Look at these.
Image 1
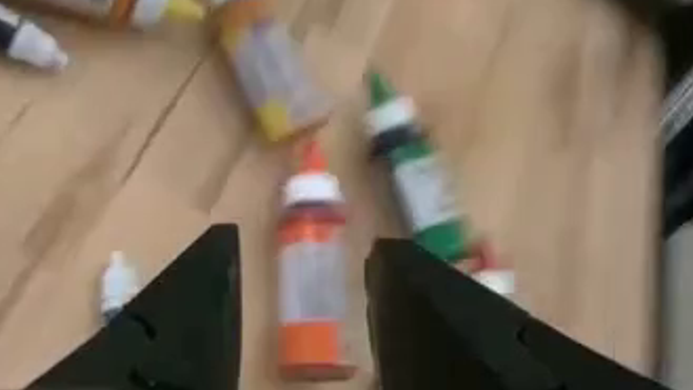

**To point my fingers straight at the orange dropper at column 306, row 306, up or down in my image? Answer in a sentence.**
In this camera frame, the fingers aim at the orange dropper at column 306, row 306 once they move down.

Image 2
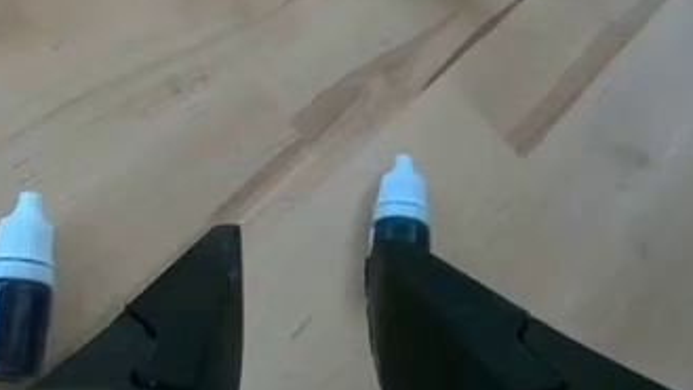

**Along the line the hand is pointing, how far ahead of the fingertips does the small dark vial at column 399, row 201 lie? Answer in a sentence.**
In the pointing direction, the distance still to close between the jaws and the small dark vial at column 399, row 201 is 0.100 m.

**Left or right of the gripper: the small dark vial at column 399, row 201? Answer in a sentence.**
Measured against the claw, the small dark vial at column 399, row 201 lies right.

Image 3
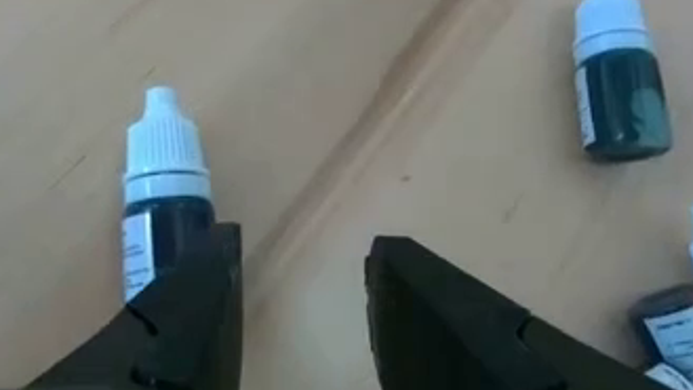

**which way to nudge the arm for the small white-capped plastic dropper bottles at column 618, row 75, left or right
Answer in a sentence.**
To line up with the small white-capped plastic dropper bottles at column 618, row 75, the gripper must shift right.

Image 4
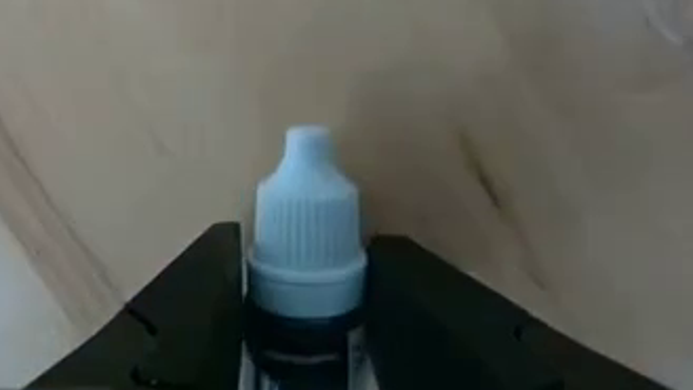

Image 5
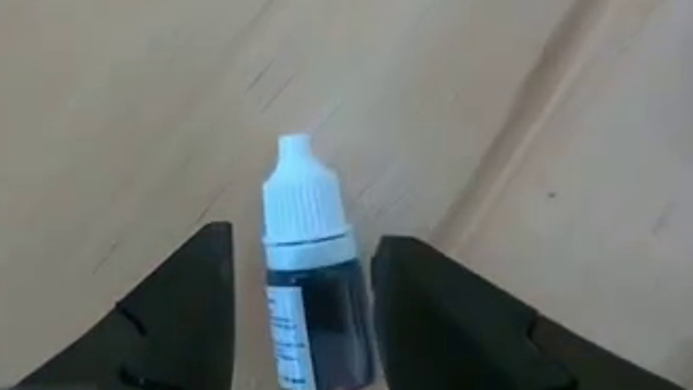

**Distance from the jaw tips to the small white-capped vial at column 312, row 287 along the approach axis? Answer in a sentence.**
Depth-wise, along the approach, the small white-capped vial at column 312, row 287 lies in front of the fingers by 0.012 m.

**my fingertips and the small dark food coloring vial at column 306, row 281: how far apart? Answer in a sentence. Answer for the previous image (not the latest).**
From the fingertips, the distance to the small dark food coloring vial at column 306, row 281 comes to 0.019 m.

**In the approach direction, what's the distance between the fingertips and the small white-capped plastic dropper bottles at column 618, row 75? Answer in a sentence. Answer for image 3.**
Looking down the gripper's axis, the fingertips are behind the small white-capped plastic dropper bottles at column 618, row 75 by 0.061 m.

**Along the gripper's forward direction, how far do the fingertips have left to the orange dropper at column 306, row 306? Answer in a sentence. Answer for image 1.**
Counting only the direction the gripper points, the orange dropper at column 306, row 306 is ahead of the jaw tips by 0.170 m.

